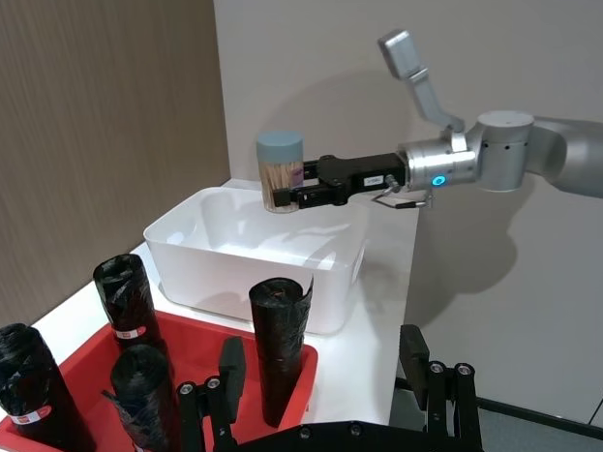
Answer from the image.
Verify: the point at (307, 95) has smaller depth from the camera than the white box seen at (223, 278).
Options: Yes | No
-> No
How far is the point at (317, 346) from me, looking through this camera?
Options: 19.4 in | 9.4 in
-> 19.4 in
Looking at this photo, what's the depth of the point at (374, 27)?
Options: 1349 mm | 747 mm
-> 747 mm
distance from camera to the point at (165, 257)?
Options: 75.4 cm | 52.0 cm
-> 52.0 cm
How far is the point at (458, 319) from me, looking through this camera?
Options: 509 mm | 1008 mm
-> 1008 mm
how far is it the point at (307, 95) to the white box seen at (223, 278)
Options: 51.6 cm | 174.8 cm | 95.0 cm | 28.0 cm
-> 51.6 cm
